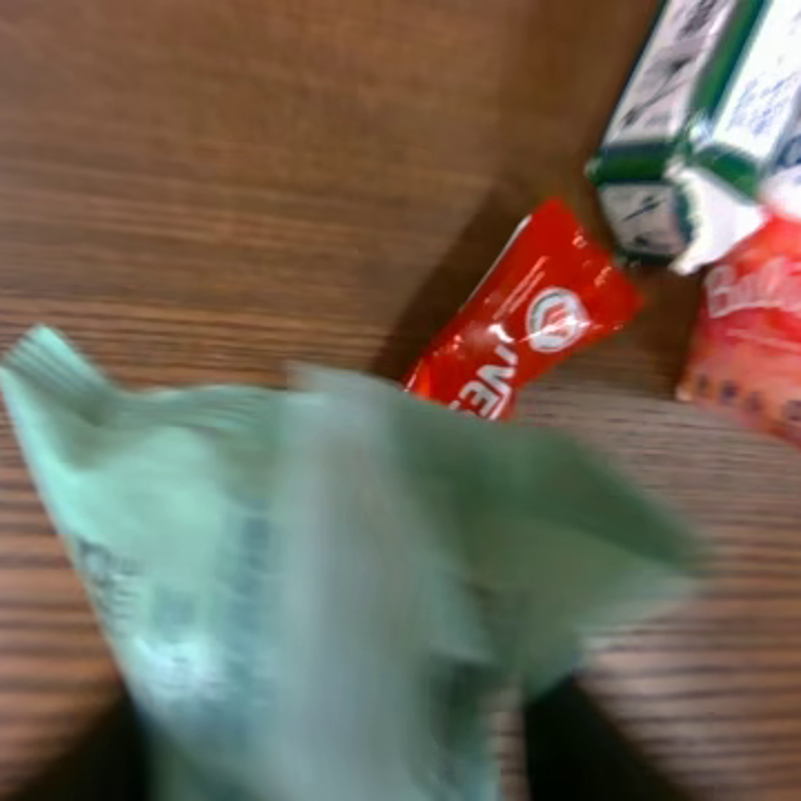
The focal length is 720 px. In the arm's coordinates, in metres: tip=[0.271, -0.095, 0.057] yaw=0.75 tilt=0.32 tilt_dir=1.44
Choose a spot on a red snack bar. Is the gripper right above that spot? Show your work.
Red snack bar: pixel (552, 299)
Where the gripper would land: (274, 470)
Gap right in the image: about 0.057 m
Gap up in the image: about 0.040 m
Image right, in the arm's axes = (cos(yaw), sin(yaw)) = (cos(0.75), sin(0.75)) = (0.732, 0.682)
Image up, in the arm's axes = (-sin(yaw), cos(yaw)) = (-0.682, 0.732)
Move = gap right * image right + gap up * image up = 0.057 * (0.732, 0.682) + 0.040 * (-0.682, 0.732) = (0.014, 0.068) m
Goal = tip + move = (0.271, -0.095) + (0.014, 0.068) = (0.285, -0.027) m
Distance to move = sqrt(0.014^2 + 0.068^2) = 0.069 m
Lined up (within 0.02 m)? 0.069 >= 0.02, so no
